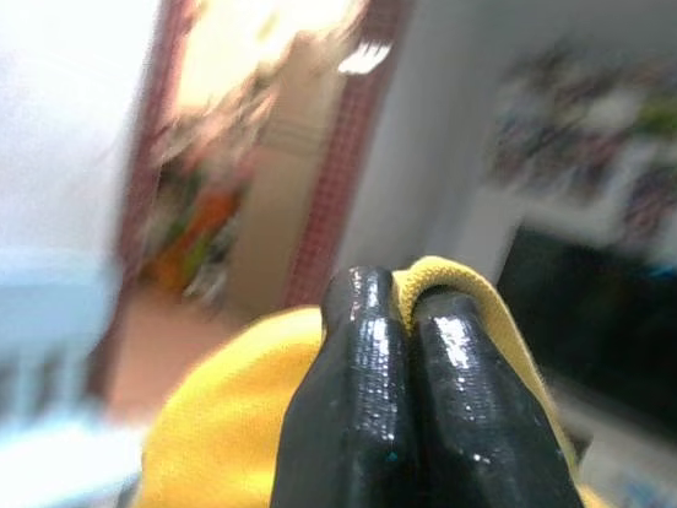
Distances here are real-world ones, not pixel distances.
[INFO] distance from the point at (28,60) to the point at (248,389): 1038 mm.
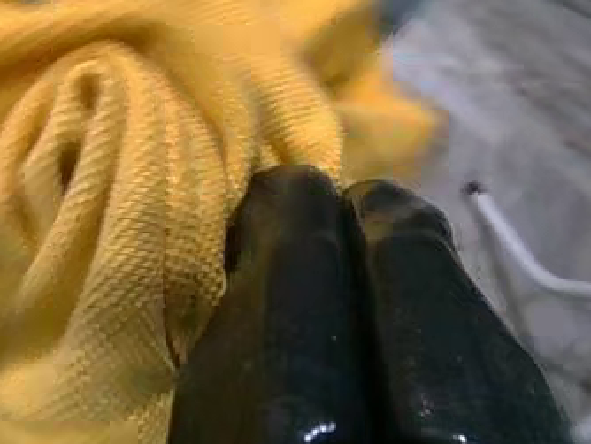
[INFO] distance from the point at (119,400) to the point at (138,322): 10 mm.
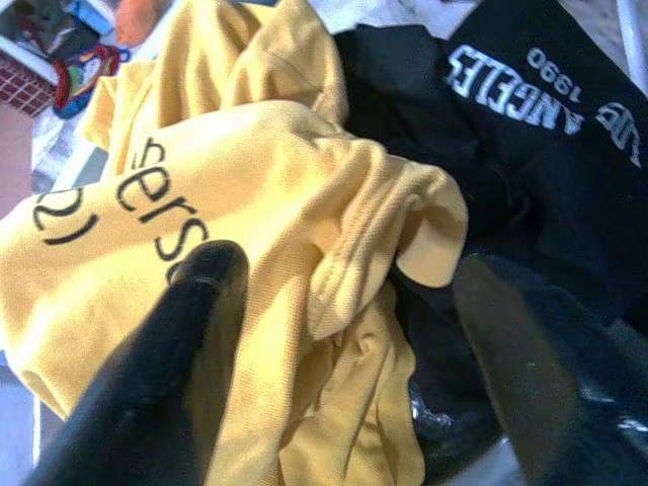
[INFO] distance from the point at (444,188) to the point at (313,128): 58 mm.
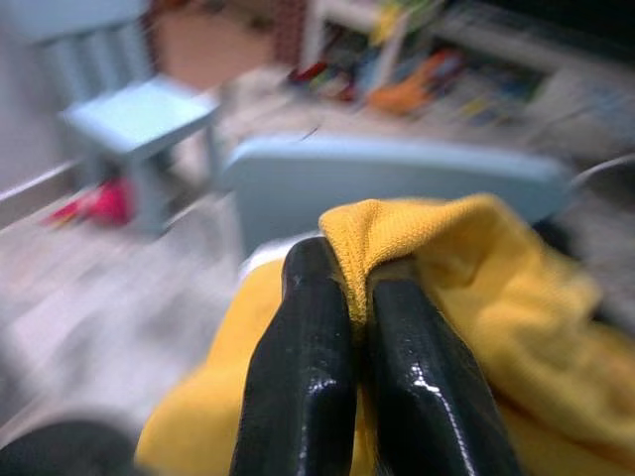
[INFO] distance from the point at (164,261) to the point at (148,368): 291 mm.
